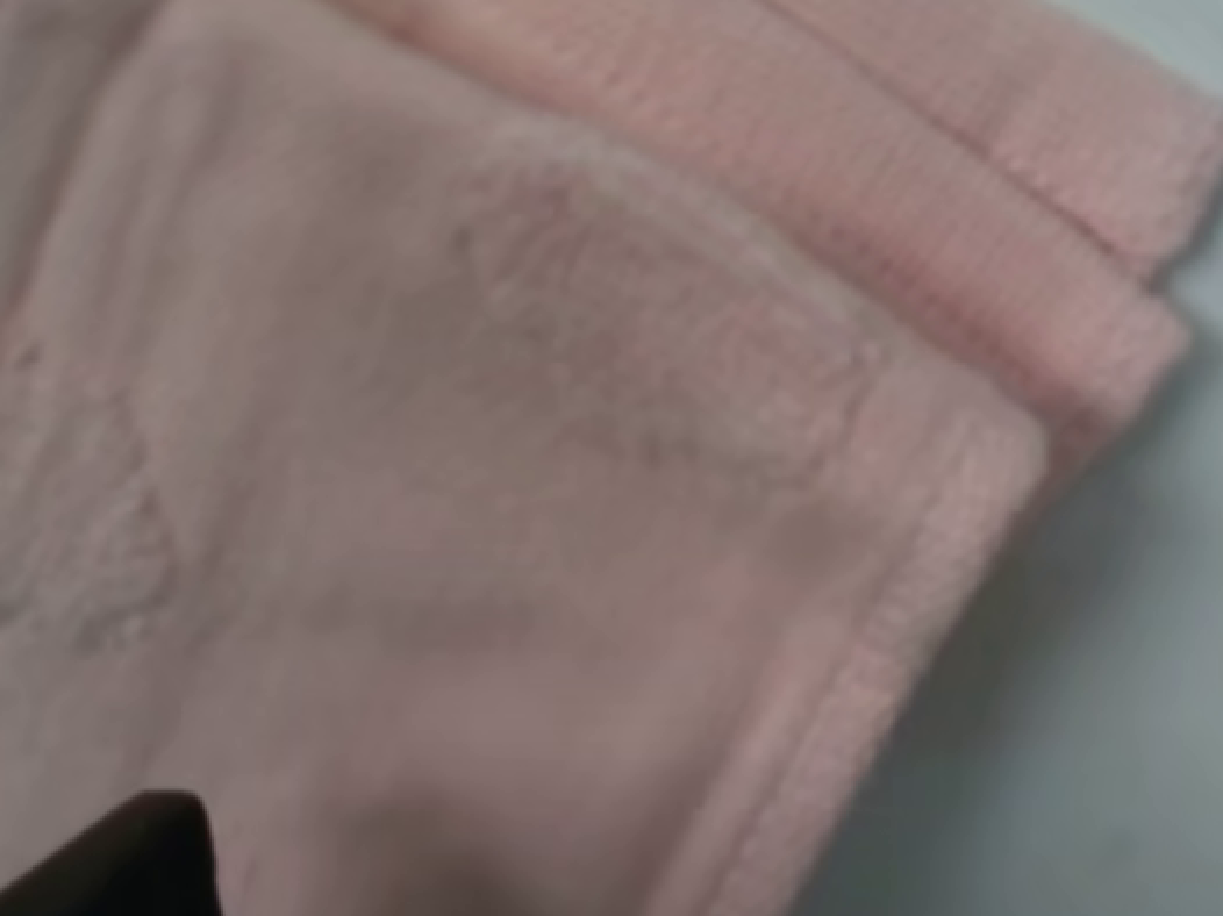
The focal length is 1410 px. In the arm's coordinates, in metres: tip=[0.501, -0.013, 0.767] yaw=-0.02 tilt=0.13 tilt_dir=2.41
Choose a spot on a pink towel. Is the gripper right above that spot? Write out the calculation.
Pink towel: pixel (447, 503)
Going straight down, the gripper lands at: (741, 770)
Offset right in the image ≈ -0.027 m
Offset up in the image ≈ 0.023 m
Image right, in the arm's axes = (cos(yaw), sin(yaw)) = (cos(-0.02), sin(-0.02)) = (1.000, -0.020)
Image up, in the arm's axes = (-sin(yaw), cos(yaw)) = (0.020, 1.000)
Move = offset right × image right + offset up × image up = -0.027 × (1.000, -0.020) + 0.023 × (0.020, 1.000) = (-0.027, 0.024) m
Goal = tip + move = (0.501, -0.013) + (-0.027, 0.024) = (0.474, 0.011) m
Length of the move = √((-0.027)² + 0.024²) = 0.036 m
Lined up (within 0.02 m)? 0.036 ≥ 0.02, so no
